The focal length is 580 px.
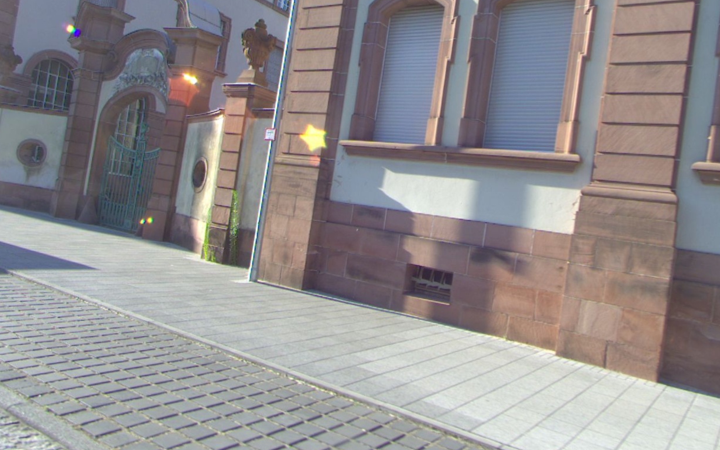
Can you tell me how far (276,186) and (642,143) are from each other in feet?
19.4

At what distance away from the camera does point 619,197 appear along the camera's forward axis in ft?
22.3

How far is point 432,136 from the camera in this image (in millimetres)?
8612

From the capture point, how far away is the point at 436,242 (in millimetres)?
8430

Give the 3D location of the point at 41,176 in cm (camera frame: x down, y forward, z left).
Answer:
(-143, 1809, 954)

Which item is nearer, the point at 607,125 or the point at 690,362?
the point at 690,362

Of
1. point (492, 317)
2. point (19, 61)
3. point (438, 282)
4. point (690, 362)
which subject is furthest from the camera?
point (19, 61)

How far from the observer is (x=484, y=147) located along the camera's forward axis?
8.41 meters

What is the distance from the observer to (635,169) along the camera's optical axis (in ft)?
22.3

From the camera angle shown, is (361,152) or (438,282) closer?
(438,282)

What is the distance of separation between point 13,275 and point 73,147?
10204 millimetres

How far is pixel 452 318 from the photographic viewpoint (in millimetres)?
8195

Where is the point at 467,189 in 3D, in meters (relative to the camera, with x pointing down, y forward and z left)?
(-0.50, 8.29, -1.57)

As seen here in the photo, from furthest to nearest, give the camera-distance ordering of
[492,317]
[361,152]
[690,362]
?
[361,152] > [492,317] > [690,362]

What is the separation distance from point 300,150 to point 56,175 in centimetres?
1123

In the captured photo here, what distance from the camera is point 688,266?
6477mm

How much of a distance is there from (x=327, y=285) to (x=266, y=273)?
1.18 metres

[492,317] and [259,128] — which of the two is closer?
[492,317]

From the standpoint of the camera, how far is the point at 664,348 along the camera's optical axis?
6.46m

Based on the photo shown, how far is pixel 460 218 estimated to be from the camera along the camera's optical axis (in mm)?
8315

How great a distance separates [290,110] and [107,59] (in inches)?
369

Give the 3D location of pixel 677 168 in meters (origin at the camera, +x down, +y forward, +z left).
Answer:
(-0.64, 6.58, -3.74)

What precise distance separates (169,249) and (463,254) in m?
7.33
